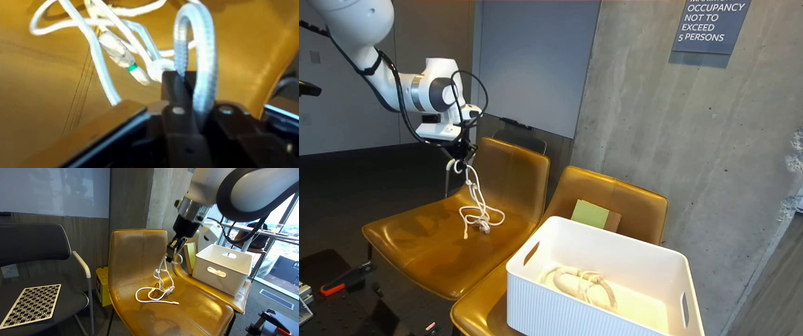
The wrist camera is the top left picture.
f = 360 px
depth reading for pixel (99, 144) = 110 millimeters
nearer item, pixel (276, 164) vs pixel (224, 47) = Pixel (276, 164)
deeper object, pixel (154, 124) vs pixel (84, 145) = Pixel (154, 124)
